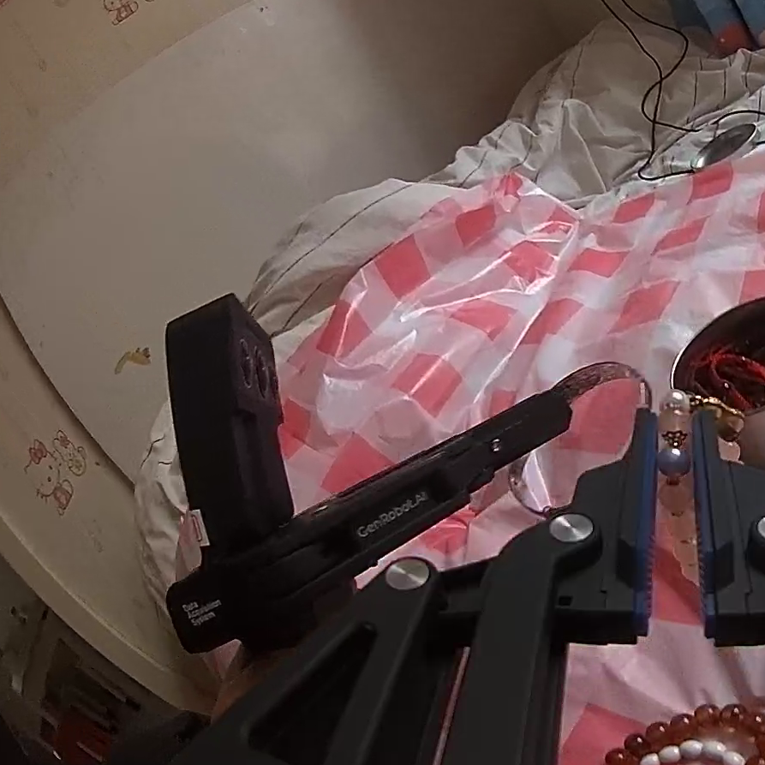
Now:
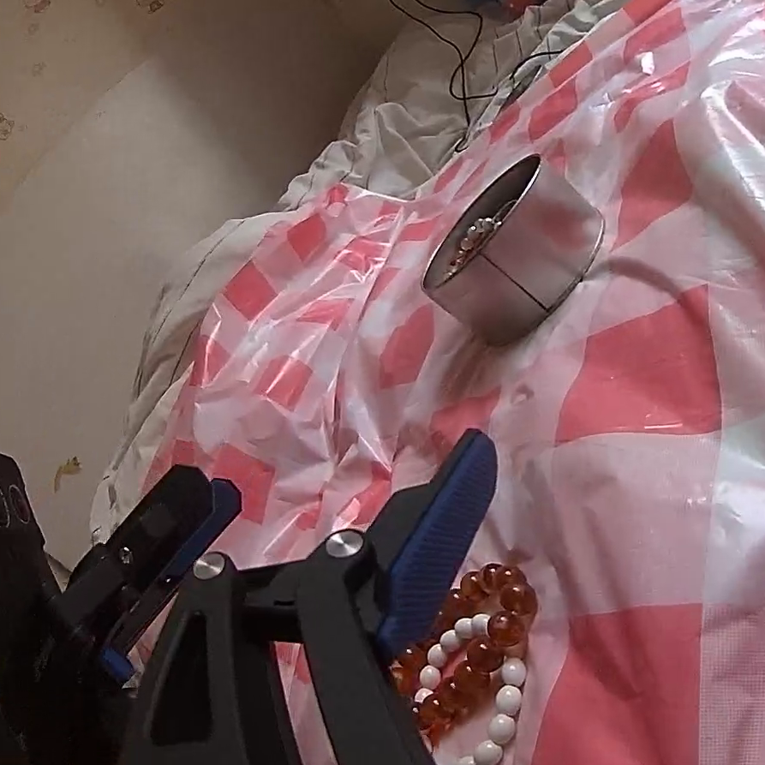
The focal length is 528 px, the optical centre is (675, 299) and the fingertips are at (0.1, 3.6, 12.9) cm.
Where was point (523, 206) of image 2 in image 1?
out of view
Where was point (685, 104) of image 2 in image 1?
out of view
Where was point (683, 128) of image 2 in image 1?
out of view
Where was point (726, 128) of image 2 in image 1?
out of view
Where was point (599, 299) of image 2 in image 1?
out of view
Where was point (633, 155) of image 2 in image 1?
out of view
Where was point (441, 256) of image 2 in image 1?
[691, 356]
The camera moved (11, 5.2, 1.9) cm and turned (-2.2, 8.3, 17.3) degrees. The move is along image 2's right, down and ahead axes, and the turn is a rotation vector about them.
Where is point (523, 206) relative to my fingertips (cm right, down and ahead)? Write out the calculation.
Same point in image 1: out of view, so can't triangulate
Estimated depth: about 23.7 cm
Right of the camera: about -7.1 cm
Down from the camera: about -4.3 cm
From the fingertips = (right, down, depth) - fingertips = (-7.1, -4.3, 23.7) - (0.1, 3.6, 12.9) = (-7.2, -7.9, 10.8) cm
Is that point where the fingertips would close? no
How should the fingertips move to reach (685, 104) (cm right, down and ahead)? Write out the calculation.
Same point in image 1: out of view, so can't triangulate
Estimated depth: about 25.2 cm
Right of the camera: about 0.5 cm
Down from the camera: about -9.7 cm
From the fingertips = (right, down, depth) - fingertips = (0.5, -9.7, 25.2) - (0.1, 3.6, 12.9) = (0.4, -13.3, 12.3) cm
Is that point where the fingertips would close? no
